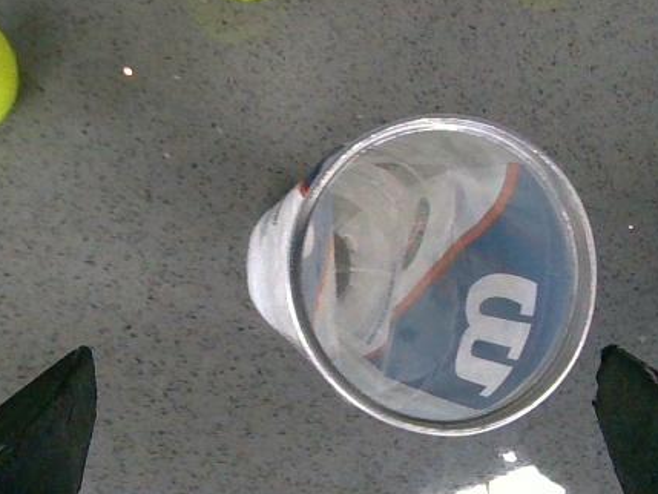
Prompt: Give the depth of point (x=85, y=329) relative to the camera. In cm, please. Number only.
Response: 31

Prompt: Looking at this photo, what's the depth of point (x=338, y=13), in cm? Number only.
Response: 36

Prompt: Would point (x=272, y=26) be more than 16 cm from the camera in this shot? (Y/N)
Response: Y

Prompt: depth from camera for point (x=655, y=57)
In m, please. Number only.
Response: 0.41

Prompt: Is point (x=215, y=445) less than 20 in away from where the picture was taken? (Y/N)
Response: Y

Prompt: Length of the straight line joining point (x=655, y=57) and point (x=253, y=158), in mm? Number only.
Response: 276

